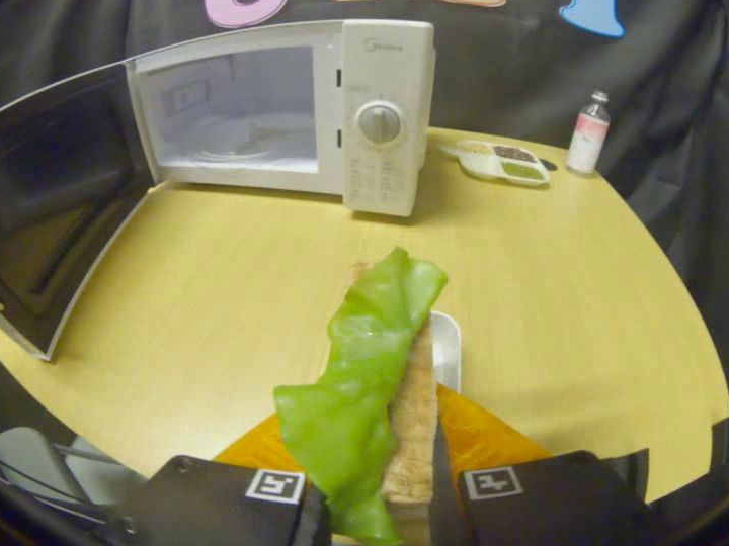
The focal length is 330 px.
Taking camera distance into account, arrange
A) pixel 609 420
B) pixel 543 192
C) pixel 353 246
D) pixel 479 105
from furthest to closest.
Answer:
1. pixel 479 105
2. pixel 543 192
3. pixel 353 246
4. pixel 609 420

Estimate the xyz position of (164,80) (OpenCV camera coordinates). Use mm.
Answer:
(-286, -296, 310)

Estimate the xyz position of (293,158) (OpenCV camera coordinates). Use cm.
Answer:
(-9.7, -17.3, 40.4)

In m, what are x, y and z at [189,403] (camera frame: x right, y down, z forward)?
(-0.138, 0.119, 0.211)

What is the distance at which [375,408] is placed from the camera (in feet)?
0.298

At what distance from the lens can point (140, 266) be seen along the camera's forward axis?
31.5 cm

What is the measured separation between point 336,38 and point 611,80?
63.2 centimetres

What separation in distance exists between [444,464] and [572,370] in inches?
8.54

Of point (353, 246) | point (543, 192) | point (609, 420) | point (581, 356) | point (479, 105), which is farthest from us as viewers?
point (479, 105)

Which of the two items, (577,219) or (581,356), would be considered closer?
(581,356)

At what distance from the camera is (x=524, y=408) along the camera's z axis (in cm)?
20.8

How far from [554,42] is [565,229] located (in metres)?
0.474

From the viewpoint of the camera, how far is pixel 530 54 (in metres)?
0.448

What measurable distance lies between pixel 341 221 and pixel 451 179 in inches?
7.92

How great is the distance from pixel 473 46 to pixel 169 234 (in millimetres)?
660

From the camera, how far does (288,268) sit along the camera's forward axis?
321 mm

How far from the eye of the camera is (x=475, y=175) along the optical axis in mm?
474

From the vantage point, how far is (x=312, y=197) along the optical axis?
41.5 centimetres

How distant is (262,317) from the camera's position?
0.904ft

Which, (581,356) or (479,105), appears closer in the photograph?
(581,356)

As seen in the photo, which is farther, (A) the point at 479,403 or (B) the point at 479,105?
(B) the point at 479,105

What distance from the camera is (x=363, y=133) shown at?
0.290 meters

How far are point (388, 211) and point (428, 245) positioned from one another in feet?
0.217
